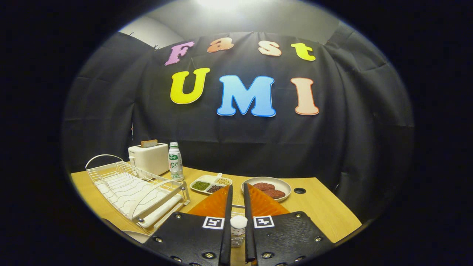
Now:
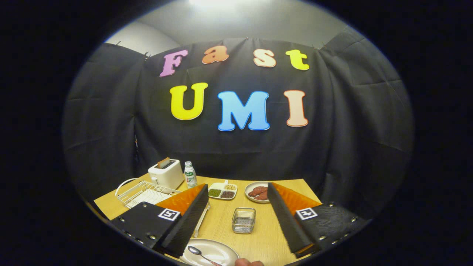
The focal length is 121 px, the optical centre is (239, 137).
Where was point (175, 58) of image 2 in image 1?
[181, 48]
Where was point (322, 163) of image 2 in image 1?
[336, 159]
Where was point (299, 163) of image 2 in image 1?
[311, 158]
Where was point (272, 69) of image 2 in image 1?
[277, 58]
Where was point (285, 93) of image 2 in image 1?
[292, 80]
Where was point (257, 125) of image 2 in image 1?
[261, 111]
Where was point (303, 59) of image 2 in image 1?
[308, 51]
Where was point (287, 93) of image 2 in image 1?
[294, 80]
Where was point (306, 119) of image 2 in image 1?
[316, 107]
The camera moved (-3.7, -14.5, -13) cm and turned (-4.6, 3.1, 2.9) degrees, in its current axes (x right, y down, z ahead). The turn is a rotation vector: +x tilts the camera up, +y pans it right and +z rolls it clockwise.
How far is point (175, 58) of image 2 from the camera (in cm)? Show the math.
Same point in image 1: (181, 48)
Lens distortion: too large to triangulate
Estimated depth ~ 72.6 cm
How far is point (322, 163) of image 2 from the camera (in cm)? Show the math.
Same point in image 1: (336, 159)
Lens distortion: too large to triangulate
Estimated depth ~ 79.1 cm
